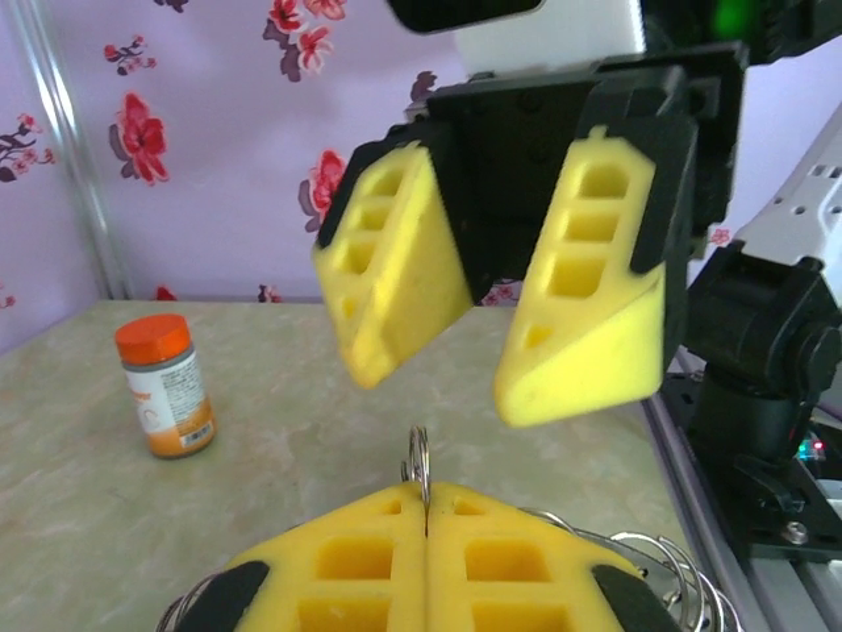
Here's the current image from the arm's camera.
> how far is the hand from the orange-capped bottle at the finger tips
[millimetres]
356 mm from the fingertips.
